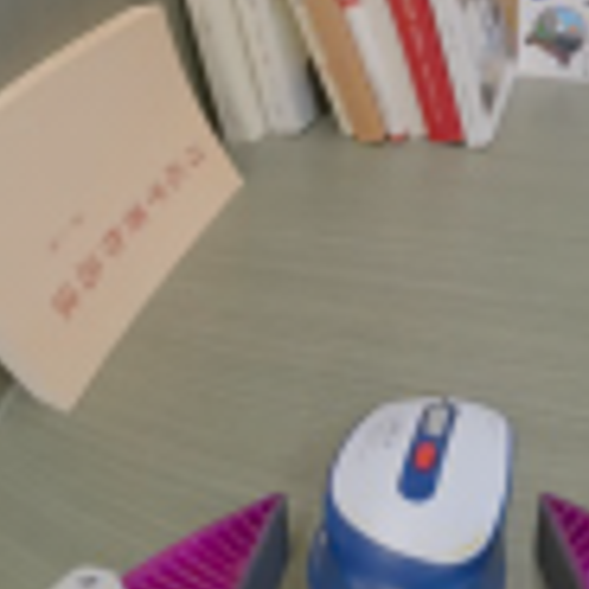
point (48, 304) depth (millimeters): 280
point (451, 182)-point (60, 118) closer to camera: point (60, 118)
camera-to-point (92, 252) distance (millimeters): 304
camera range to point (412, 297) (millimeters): 294
